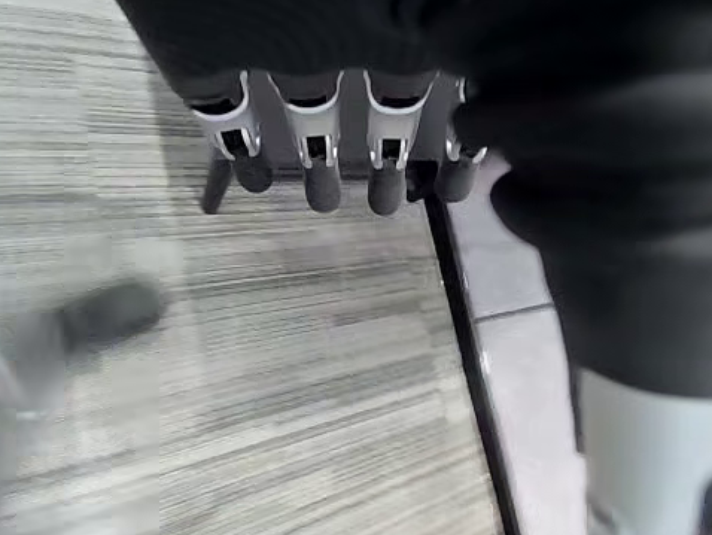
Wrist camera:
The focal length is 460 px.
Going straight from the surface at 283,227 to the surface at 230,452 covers 31.1 centimetres.
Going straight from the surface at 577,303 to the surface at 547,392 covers 69.8 centimetres.
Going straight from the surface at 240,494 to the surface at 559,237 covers 62.9 centimetres.
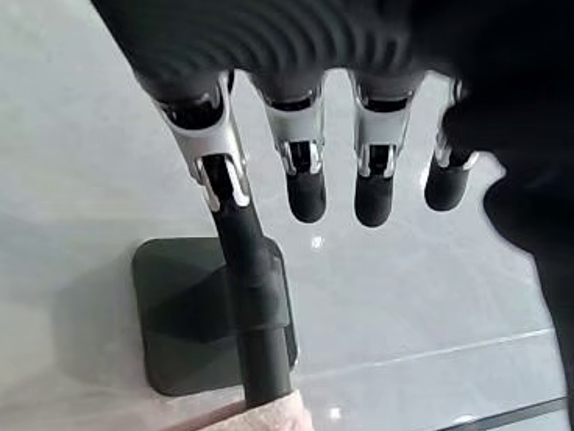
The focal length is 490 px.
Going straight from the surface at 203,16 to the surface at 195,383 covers 14.8 centimetres.
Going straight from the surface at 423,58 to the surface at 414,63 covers 0.4 centimetres.
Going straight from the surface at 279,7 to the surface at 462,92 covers 2.6 centimetres.
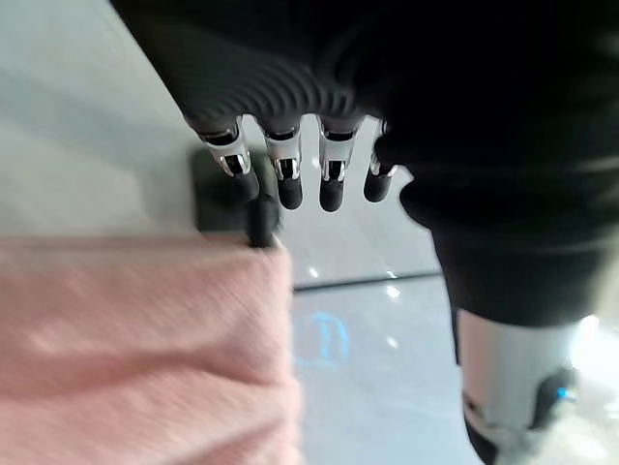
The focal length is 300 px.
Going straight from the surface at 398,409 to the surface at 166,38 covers 36.2 centimetres.
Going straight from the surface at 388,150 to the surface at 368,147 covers 20.7 centimetres.
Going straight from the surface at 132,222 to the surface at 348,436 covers 27.3 centimetres.
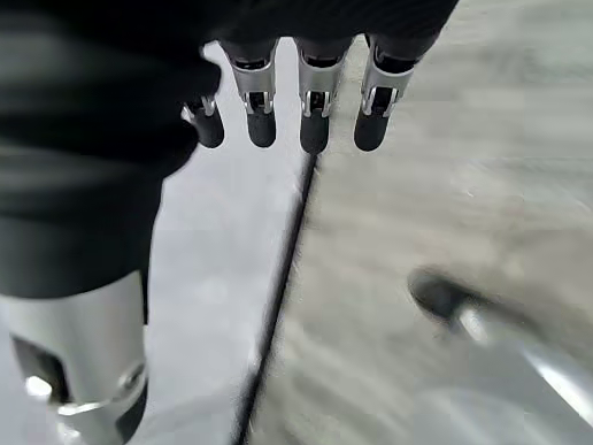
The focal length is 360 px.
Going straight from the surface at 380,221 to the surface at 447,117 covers 22.4 centimetres.
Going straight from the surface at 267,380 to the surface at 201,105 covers 73.6 centimetres.
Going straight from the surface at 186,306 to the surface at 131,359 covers 50.9 centimetres.
